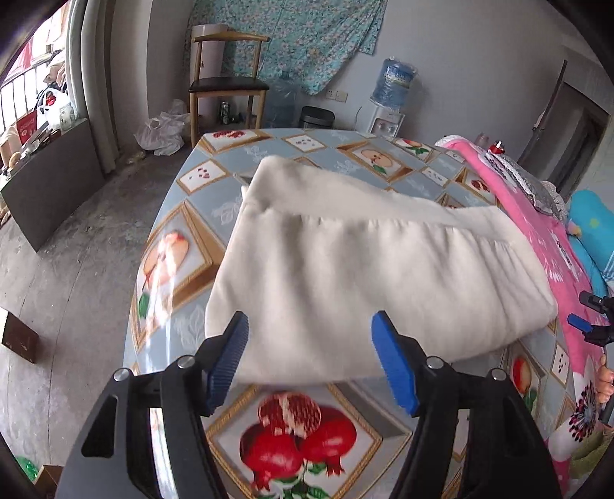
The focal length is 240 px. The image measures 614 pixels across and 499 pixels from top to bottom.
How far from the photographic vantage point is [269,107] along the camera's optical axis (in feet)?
4.657

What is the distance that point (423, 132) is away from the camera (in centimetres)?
175.2

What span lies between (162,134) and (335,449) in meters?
1.522

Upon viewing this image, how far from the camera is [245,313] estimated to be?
0.543 feet

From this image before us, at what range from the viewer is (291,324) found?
0.164 m

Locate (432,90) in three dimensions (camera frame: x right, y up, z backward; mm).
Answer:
(1063, 1417, -1411)

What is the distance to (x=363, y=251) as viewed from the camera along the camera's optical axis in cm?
21.7

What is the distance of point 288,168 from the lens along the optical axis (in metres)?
0.271

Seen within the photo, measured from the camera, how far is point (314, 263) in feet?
0.659

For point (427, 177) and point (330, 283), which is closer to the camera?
point (330, 283)

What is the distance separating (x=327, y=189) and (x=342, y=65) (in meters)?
1.722

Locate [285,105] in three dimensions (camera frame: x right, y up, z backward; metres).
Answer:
(-0.154, 1.081, -1.419)

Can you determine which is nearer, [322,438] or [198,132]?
[322,438]

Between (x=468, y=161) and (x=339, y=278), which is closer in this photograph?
(x=339, y=278)

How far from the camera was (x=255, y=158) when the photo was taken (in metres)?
0.345

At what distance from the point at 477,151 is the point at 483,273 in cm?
68.8

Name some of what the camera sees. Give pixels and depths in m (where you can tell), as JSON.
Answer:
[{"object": "pink flowered blanket", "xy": [545, 238]}, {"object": "folded cream fabric garment", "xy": [365, 276], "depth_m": 0.201}]

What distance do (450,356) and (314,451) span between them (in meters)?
0.137
